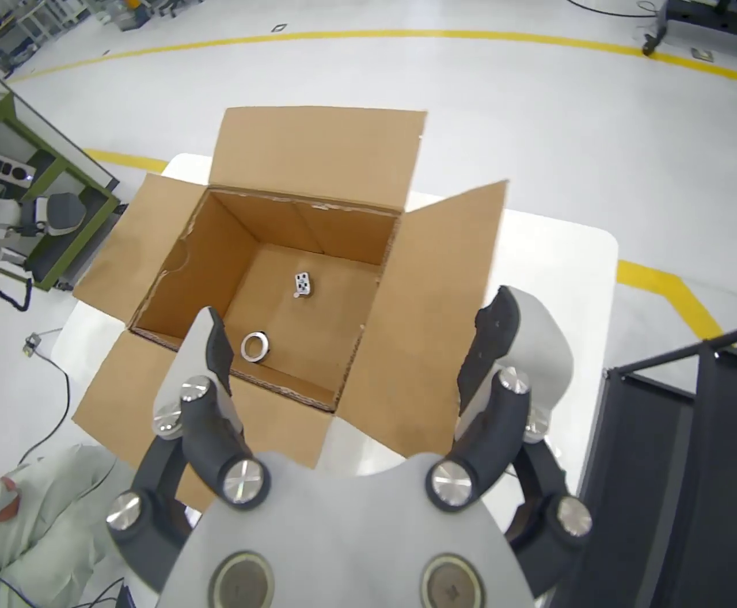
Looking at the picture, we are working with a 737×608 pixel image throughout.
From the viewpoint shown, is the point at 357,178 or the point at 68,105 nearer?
the point at 357,178

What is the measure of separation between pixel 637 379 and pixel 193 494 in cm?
113.9

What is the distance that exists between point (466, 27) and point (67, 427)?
3.224 m

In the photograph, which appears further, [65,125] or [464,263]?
[65,125]

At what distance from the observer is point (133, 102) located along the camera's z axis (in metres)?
2.225

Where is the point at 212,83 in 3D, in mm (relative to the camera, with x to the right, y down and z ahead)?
(-1113, -1623, 2058)

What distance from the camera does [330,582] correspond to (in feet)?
0.146

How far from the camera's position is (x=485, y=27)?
5.506ft

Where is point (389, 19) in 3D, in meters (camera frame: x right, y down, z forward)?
(0.257, -2.044, 1.934)

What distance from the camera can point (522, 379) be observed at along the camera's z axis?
76 mm

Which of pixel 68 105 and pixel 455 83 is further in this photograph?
pixel 68 105

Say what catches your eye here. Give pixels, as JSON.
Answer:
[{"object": "white ring", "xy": [256, 348]}]

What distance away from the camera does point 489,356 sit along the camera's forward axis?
8.9 cm

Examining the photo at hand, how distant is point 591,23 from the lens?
1522mm

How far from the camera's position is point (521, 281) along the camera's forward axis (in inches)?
16.45

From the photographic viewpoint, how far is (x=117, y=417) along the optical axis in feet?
0.966

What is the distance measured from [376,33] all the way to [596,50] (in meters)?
1.433

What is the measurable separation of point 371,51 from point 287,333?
2.190 metres
